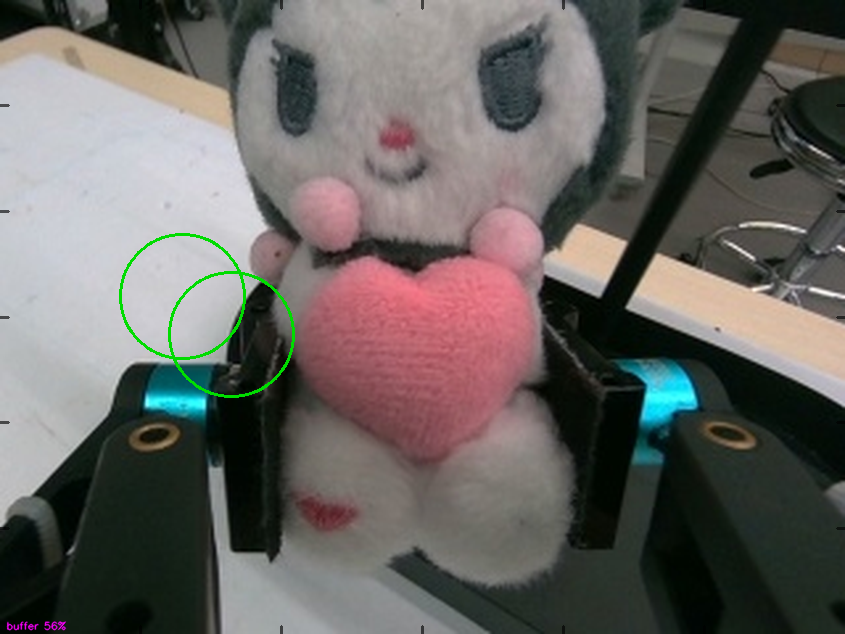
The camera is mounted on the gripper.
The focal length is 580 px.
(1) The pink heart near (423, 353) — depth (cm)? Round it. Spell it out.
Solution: seven centimetres
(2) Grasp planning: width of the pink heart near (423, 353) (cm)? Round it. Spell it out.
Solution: three centimetres
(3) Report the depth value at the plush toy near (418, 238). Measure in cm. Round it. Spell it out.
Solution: eight centimetres
